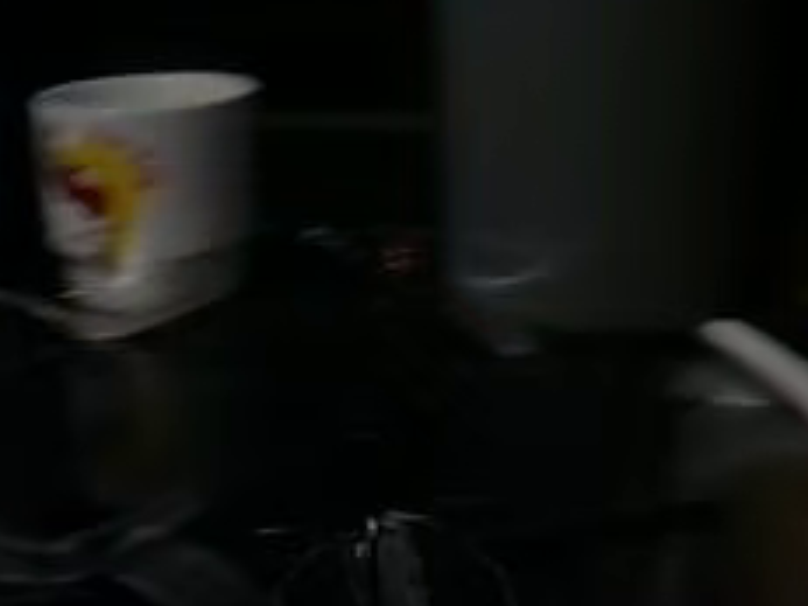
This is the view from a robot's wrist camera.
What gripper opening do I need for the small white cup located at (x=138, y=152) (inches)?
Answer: 3.1
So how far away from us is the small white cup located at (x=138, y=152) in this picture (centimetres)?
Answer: 52.3
